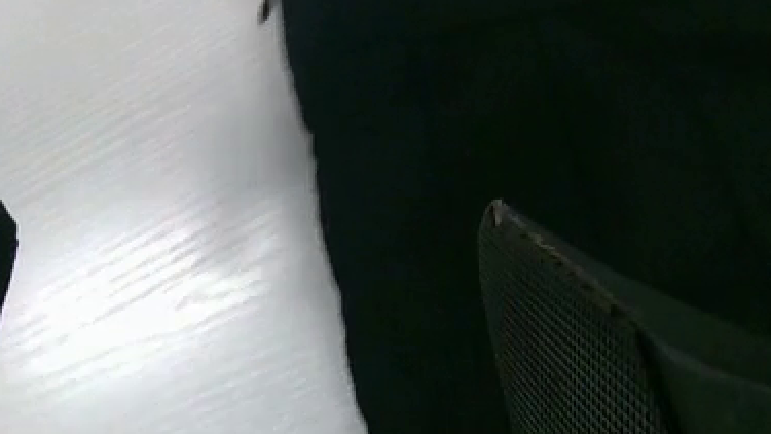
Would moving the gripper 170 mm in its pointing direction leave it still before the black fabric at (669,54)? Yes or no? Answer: No
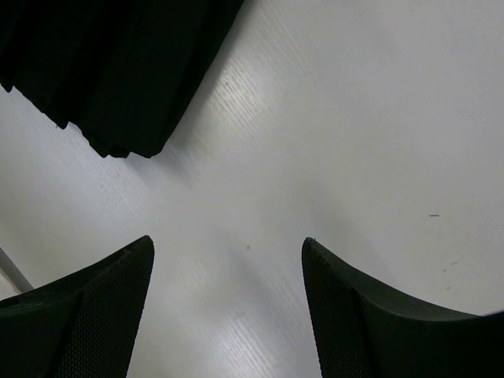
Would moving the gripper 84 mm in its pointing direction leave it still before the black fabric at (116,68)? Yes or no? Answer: Yes
